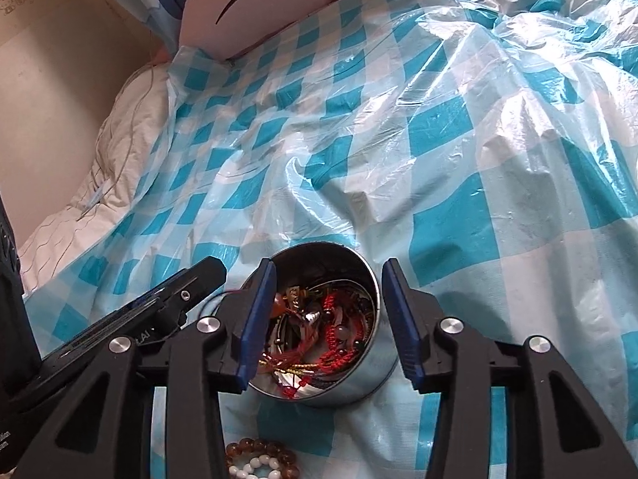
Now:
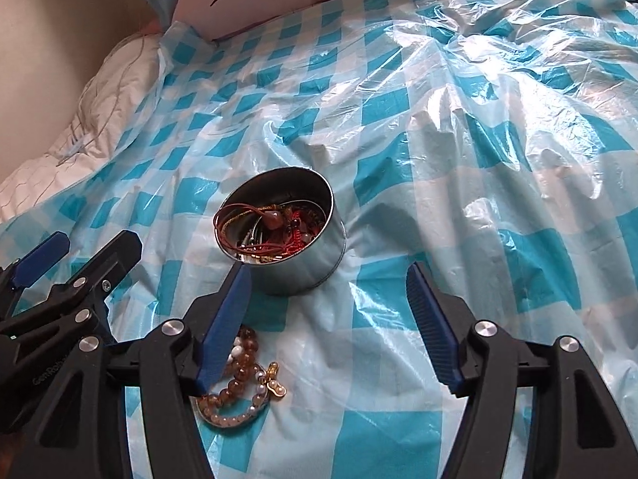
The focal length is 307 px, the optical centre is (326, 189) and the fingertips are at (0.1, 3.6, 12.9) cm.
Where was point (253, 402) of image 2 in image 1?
out of view
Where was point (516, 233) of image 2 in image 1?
out of view
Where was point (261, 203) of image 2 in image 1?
[290, 283]
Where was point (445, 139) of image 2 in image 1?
[539, 183]
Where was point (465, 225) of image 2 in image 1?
[579, 331]
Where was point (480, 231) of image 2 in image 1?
[599, 342]
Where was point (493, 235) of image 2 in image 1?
[614, 346]
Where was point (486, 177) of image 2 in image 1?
[600, 242]
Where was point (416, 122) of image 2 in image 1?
[491, 154]
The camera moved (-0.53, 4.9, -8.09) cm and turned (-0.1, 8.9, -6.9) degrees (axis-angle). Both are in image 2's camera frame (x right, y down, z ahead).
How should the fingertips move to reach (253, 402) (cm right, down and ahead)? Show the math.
Same point in image 1: out of view, so can't triangulate
Depth ≈ 16.5 cm
Right of the camera ≈ -4.9 cm
Down from the camera ≈ 14.2 cm
Offset = (right, down, depth) - fingertips = (-4.9, 14.2, 16.5) - (0.1, 3.6, 12.9) = (-5.0, 10.6, 3.6) cm
Between the fingers? no
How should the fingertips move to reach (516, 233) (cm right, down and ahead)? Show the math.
Same point in image 1: out of view, so can't triangulate
Depth ≈ 16.6 cm
Right of the camera ≈ 12.1 cm
Down from the camera ≈ 2.8 cm
Offset = (right, down, depth) - fingertips = (12.1, 2.8, 16.6) - (0.1, 3.6, 12.9) = (12.0, -0.8, 3.7) cm
Between the fingers? no
